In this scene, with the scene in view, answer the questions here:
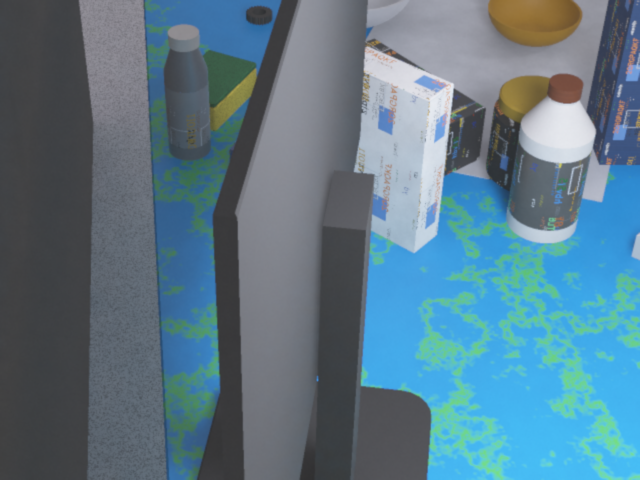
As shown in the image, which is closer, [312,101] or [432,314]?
[312,101]

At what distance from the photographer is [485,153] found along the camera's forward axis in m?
1.219

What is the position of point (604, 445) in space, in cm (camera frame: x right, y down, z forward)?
(22.2, 16.1, 91.7)

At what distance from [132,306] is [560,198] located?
102.8 cm

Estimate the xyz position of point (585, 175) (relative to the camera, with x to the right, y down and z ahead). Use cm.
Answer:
(24.4, -5.9, 107.8)

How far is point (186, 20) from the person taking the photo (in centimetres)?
142.2

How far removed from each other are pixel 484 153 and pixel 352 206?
1.827 ft

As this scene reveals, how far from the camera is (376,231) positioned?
111.2 cm

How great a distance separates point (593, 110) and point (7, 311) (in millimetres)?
627

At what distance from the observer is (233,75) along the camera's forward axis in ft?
4.131

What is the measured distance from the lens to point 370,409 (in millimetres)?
927

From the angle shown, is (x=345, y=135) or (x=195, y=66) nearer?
(x=345, y=135)

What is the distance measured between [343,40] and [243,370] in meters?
0.342

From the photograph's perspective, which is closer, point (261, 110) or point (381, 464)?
point (261, 110)

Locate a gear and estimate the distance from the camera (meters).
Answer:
(259, 15), 1.416 meters

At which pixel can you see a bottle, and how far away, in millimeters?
[186,95], 1148 millimeters

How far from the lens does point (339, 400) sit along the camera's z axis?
763 millimetres

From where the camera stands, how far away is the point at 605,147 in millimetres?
1193

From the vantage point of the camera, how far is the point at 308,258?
2.032ft
